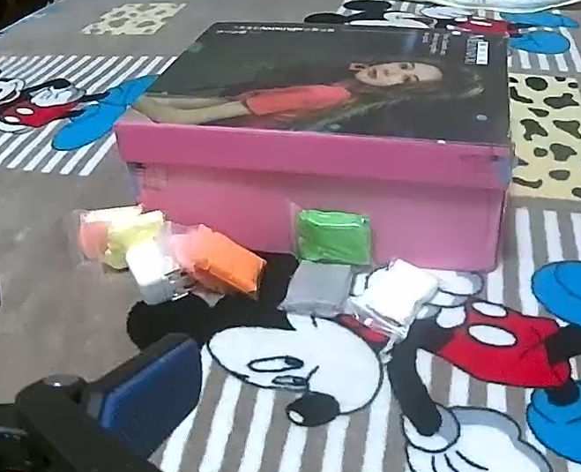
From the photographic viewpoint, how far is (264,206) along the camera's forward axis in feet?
1.559

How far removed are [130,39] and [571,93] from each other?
0.622 meters

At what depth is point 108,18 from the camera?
3.309ft

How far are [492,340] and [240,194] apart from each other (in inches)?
8.03

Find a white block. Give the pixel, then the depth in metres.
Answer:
(155, 272), 0.465 metres

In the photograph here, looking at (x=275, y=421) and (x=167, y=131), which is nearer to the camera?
(x=275, y=421)

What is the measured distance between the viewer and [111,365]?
426 millimetres

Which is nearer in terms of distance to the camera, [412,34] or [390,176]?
[390,176]

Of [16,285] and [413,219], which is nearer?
[413,219]

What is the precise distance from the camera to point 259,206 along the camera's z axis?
18.74 inches

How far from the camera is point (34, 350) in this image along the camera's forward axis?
44.0 centimetres

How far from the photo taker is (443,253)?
0.465 metres

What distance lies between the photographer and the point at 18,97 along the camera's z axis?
77.9 centimetres

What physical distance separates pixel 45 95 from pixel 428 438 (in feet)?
2.089

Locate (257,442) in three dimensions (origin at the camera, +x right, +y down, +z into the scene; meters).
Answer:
(-0.022, 0.121, 0.374)

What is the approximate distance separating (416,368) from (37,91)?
0.618 meters

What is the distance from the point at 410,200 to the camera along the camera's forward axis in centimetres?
44.3

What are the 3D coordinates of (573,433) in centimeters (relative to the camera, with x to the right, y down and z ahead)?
(16.2, 12.0, 34.9)
